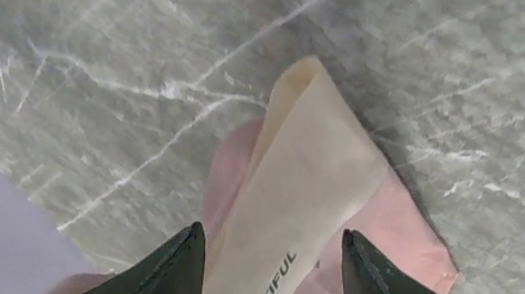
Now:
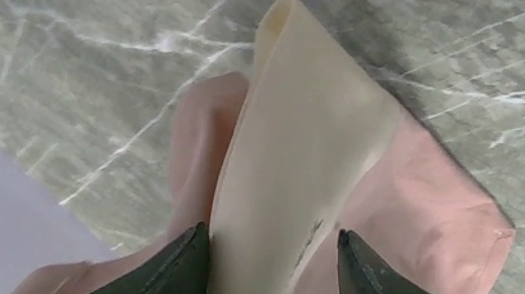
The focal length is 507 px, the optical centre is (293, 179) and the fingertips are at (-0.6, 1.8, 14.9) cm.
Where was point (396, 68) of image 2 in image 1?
[368, 126]
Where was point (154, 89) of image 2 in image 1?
[157, 130]
